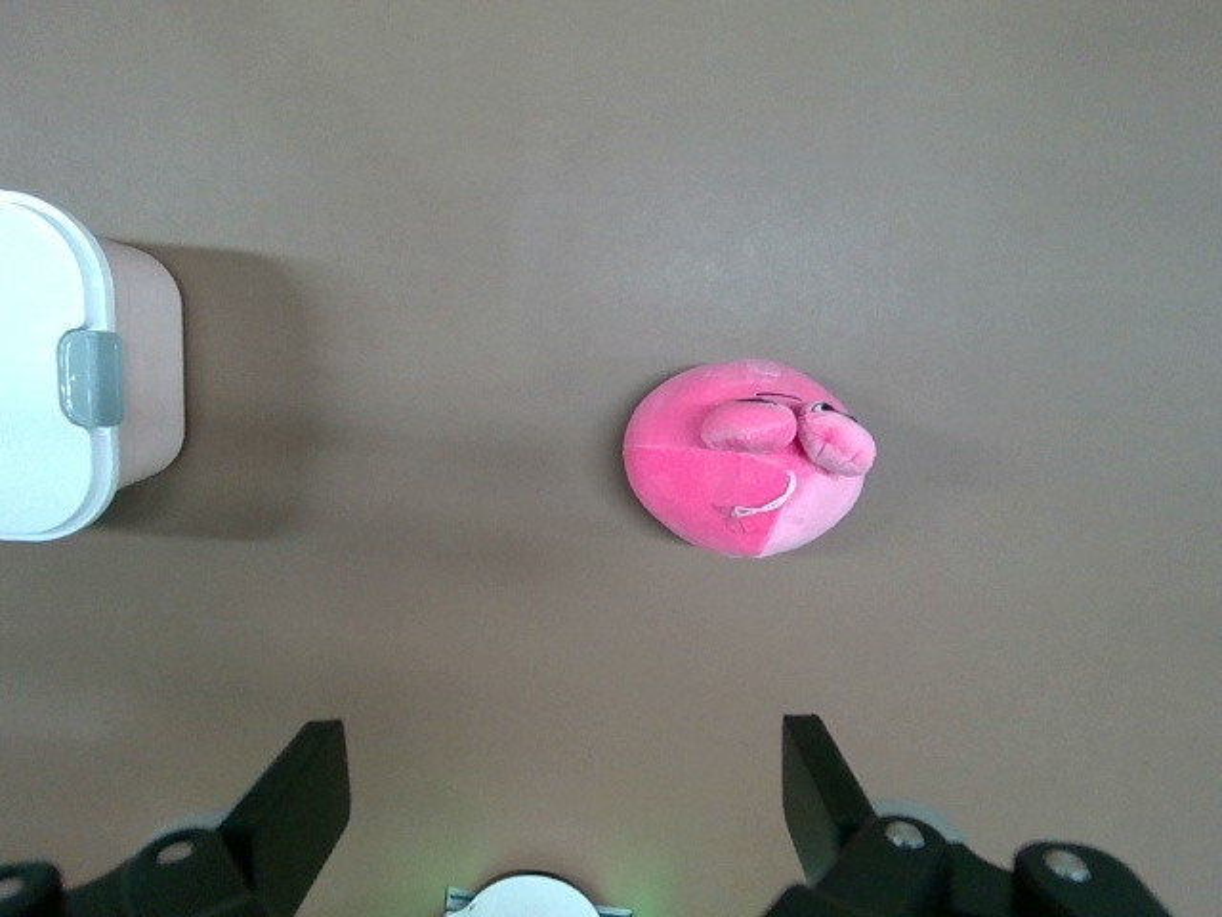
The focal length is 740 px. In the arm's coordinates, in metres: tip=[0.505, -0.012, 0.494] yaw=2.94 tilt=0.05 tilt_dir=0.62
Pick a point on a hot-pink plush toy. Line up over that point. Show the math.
Hot-pink plush toy: at (749, 459)
Going straight down, the gripper lands at: (617, 442)
Offset right in the picture ≈ 0.093 m
Offset up in the picture ≈ 0.008 m, ignoring height (the point only appears below the landing spot because of the viewpoint)
Picture right, in the arm's axes = (cos(yaw), sin(yaw)) = (cos(2.94), sin(2.94)) = (-0.980, 0.200)
Picture up, in the arm's axes = (-sin(yaw), cos(yaw)) = (-0.200, -0.980)
Move = offset right × picture right + offset up × picture up = 0.093 × (-0.980, 0.200) + 0.008 × (-0.200, -0.980) = (-0.093, 0.011) m
Target = tip + move = (0.505, -0.012) + (-0.093, 0.011) = (0.412, -0.001) m
Distance to move = √((-0.093)² + 0.011²) = 0.094 m
Already lined up (within 0.02 m)? 0.094 ≥ 0.02, so no
